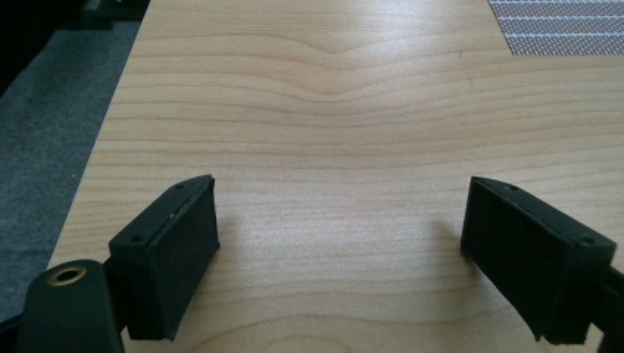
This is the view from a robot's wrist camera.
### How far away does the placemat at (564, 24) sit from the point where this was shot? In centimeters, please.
Somewhere near 15.1 cm.

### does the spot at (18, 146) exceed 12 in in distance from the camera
yes

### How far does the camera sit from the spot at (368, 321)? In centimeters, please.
Its depth is about 9.3 cm.

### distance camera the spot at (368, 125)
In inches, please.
The depth is 4.9 in.

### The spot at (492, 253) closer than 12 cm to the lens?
yes

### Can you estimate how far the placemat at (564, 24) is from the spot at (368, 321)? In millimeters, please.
About 166 mm apart.

